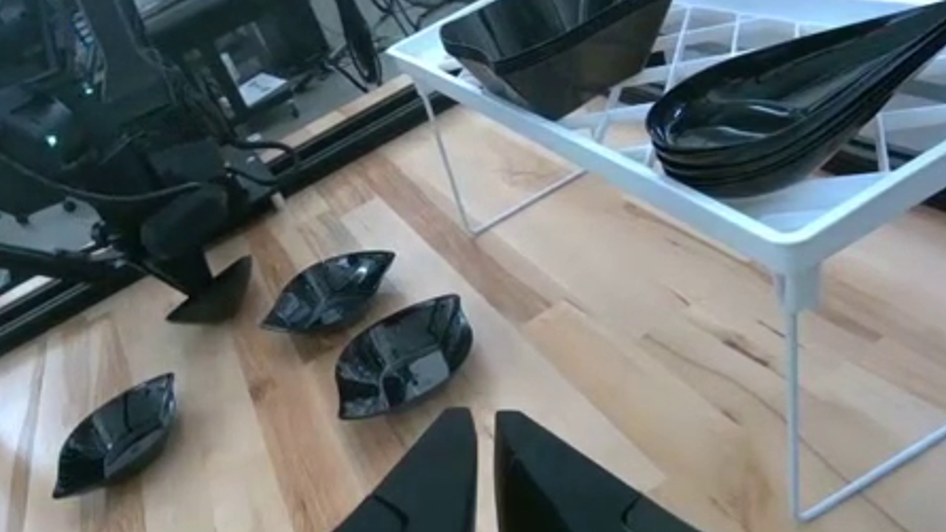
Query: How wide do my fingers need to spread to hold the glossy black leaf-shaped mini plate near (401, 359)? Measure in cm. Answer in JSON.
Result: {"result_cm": 8.9}
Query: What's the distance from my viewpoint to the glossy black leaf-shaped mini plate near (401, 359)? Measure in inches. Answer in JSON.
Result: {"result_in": 16.7}
